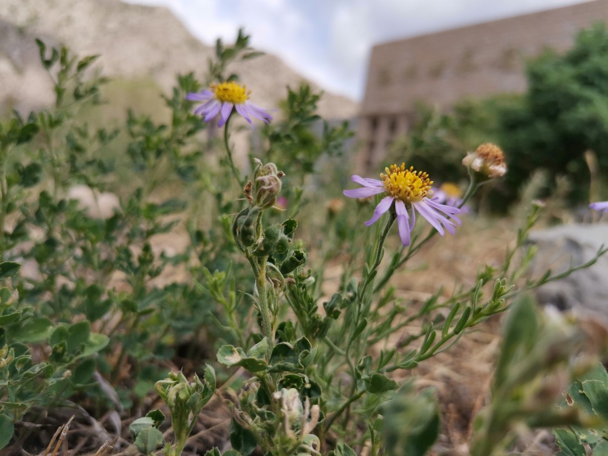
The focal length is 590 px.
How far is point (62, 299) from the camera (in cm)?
19.9
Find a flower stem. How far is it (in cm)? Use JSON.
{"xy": [230, 153], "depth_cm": 18.8}
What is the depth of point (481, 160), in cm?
18.1
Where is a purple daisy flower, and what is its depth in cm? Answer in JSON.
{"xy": [407, 200], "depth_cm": 15.4}
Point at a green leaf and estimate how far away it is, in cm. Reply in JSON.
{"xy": [516, 336], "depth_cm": 8.6}
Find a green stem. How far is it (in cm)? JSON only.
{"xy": [264, 306], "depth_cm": 12.8}
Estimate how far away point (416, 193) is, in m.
0.156
